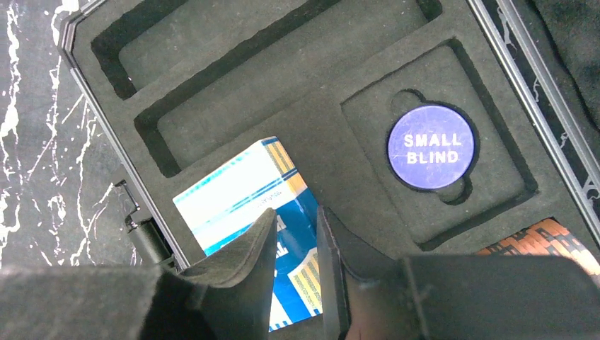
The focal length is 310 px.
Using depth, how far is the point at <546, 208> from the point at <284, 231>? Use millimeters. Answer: approx. 132 mm
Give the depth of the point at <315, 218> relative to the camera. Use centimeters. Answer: approx. 15.2 cm
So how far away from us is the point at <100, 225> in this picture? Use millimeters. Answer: approx. 245 mm
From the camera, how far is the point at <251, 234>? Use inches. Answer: approx. 4.2 in
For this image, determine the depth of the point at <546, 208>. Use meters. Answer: approx. 0.153 m
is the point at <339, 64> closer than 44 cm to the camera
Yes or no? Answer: yes
